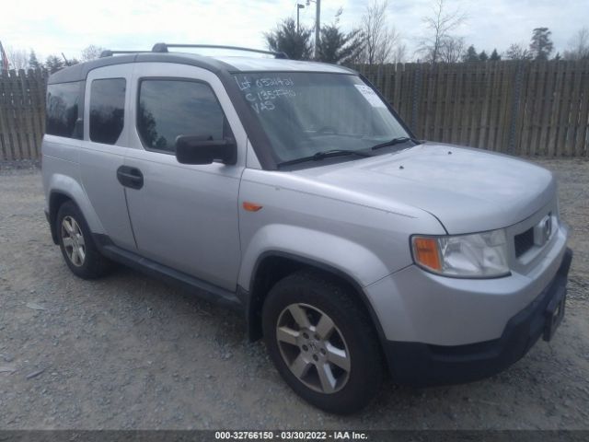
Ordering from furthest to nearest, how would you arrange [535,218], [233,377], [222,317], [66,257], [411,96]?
[411,96], [66,257], [222,317], [233,377], [535,218]

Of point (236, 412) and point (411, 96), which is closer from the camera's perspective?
point (236, 412)

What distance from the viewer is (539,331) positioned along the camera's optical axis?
256 cm

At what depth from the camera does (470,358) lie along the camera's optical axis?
2.35m

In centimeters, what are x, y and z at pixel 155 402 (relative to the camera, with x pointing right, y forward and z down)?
(-84, 303, 110)

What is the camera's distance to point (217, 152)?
2938 mm

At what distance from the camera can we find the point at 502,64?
32.8 ft

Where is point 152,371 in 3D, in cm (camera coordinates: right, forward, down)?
(-96, 336, 101)

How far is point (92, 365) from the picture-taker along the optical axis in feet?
11.3

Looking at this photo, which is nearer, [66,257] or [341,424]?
[341,424]

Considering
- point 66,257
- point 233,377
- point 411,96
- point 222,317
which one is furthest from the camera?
point 411,96

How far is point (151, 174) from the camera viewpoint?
3527mm

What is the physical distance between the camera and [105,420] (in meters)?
2.88

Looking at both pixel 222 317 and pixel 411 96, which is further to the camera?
pixel 411 96

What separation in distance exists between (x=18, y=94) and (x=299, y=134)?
1011 cm

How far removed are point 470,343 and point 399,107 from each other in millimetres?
8735

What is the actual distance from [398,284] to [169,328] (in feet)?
7.28

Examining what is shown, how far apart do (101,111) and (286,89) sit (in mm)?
1712

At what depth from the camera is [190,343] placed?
12.1 feet

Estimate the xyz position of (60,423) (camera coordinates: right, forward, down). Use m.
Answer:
(-1.35, 2.87, 1.16)

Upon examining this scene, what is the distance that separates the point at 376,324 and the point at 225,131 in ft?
5.01

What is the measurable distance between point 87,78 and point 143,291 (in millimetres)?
1937

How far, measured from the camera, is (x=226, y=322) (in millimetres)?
3971
